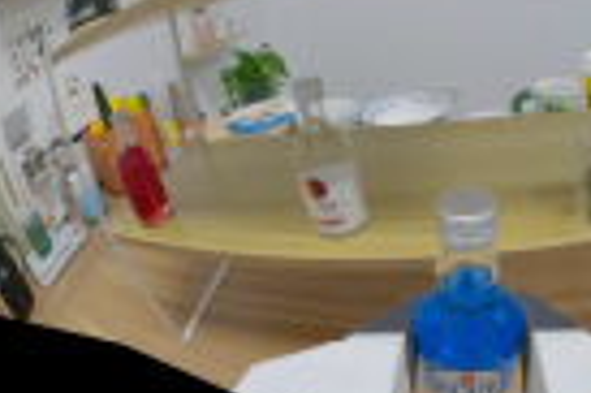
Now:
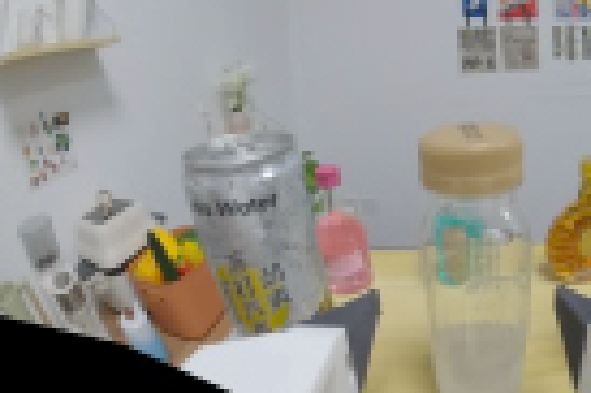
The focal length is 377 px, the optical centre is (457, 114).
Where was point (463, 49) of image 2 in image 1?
out of view
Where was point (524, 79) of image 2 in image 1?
out of view
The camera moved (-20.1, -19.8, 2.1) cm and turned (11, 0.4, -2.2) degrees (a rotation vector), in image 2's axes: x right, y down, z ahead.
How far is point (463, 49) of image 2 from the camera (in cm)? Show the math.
In image 1: out of view, so can't triangulate
Depth ≈ 192.0 cm
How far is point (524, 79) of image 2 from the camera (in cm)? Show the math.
In image 1: out of view, so can't triangulate
Depth ≈ 195.2 cm
